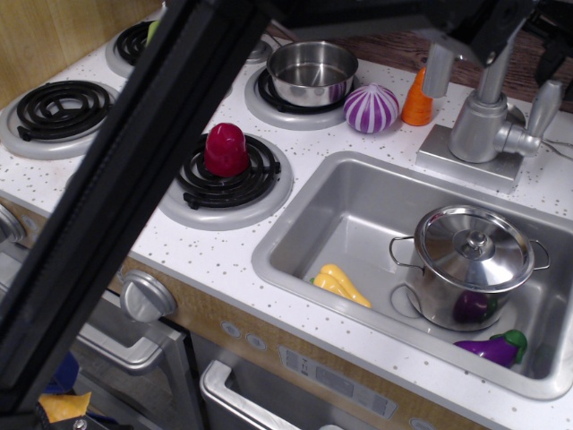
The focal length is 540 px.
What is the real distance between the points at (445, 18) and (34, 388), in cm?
17.9
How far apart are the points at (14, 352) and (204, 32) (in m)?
0.117
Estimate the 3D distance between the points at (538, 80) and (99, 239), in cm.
43.0
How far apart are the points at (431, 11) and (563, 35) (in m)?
0.356
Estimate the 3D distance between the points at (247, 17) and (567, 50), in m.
0.370
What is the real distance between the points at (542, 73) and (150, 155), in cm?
41.0
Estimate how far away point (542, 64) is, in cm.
45.5
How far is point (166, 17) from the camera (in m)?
0.160
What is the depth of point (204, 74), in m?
0.159
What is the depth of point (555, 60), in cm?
44.2
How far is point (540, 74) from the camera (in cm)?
46.6
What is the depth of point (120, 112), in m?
0.165
